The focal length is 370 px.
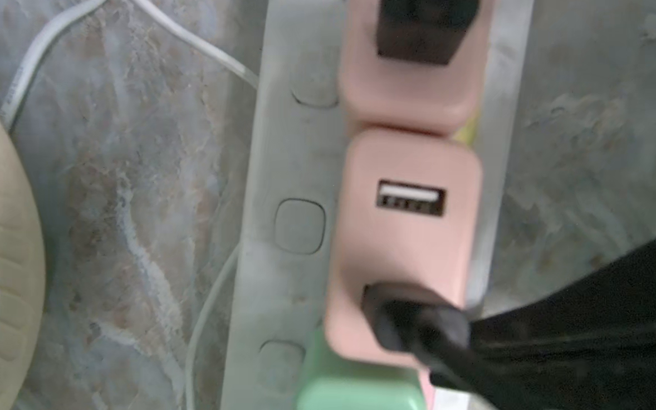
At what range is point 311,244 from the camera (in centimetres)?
11.6

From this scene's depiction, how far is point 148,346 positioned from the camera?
0.162 meters

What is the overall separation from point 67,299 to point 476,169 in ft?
0.590

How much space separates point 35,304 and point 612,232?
0.212 m

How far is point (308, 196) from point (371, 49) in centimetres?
5.6

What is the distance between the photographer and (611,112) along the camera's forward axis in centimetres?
12.8

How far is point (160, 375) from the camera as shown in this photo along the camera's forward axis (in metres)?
0.162

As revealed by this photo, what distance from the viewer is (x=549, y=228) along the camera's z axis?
13.1 cm

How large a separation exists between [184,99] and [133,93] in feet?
0.073

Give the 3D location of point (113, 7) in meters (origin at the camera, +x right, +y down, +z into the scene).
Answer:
(-0.086, -0.075, 0.163)

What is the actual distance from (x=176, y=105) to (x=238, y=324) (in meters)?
0.089

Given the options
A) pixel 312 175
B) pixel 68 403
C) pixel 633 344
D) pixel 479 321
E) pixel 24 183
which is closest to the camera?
pixel 633 344

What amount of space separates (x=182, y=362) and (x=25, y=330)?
5.6 cm

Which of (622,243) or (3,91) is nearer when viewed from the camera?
(622,243)

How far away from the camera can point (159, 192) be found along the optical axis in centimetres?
16.1

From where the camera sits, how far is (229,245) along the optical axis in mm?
155

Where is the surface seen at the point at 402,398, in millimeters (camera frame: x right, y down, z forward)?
(13, 32, 63)

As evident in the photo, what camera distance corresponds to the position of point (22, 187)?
13.6 cm

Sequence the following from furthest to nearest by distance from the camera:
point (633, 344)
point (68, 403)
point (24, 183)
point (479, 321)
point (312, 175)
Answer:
1. point (68, 403)
2. point (24, 183)
3. point (312, 175)
4. point (479, 321)
5. point (633, 344)

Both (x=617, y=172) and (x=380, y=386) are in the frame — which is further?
(x=617, y=172)

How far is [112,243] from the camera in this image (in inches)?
6.50

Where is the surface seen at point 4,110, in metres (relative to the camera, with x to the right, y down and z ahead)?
(-0.137, -0.037, 0.172)
